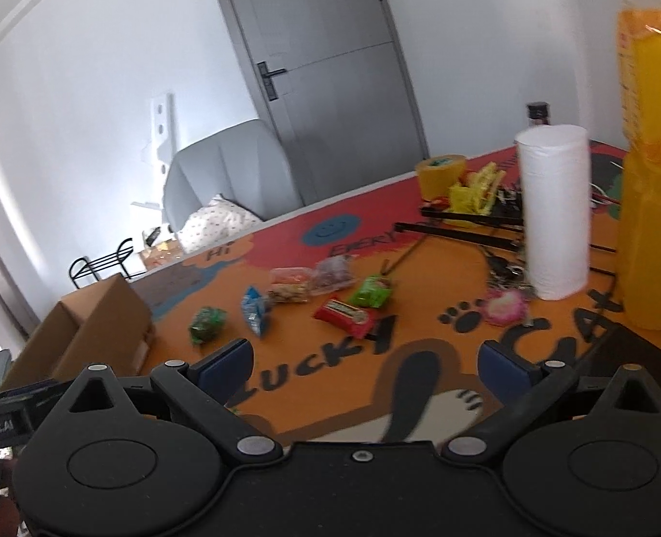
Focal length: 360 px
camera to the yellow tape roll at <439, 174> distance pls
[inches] 19.5 in from the camera.
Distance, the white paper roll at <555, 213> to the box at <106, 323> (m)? Best guess: 0.467 m.
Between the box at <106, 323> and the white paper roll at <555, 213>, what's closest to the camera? The white paper roll is closest.
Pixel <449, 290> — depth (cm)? Somewhere near 34.9 cm.
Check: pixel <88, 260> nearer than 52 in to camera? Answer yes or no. no
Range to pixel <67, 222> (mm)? Close to 2104 mm.
